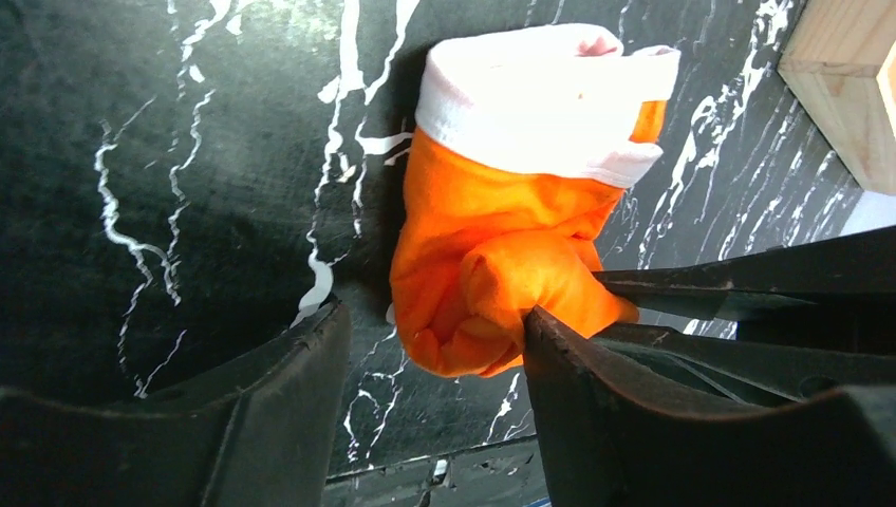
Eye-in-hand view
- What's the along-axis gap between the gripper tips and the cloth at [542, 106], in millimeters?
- ~37 millimeters
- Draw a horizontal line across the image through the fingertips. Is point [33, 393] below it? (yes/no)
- yes
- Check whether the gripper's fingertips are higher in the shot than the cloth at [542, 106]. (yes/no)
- no
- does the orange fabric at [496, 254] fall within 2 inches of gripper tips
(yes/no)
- yes
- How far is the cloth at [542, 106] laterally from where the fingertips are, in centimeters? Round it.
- 3 centimeters right
